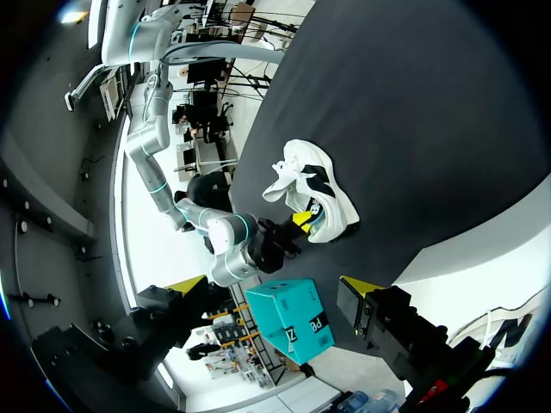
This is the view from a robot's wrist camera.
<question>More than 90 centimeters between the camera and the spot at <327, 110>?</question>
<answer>No</answer>
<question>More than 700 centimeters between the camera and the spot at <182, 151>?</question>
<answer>No</answer>
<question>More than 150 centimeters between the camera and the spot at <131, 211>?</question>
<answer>Yes</answer>
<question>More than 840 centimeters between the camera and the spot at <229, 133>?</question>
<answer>No</answer>
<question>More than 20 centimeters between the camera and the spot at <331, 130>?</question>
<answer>Yes</answer>
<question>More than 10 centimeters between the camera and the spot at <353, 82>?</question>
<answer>Yes</answer>
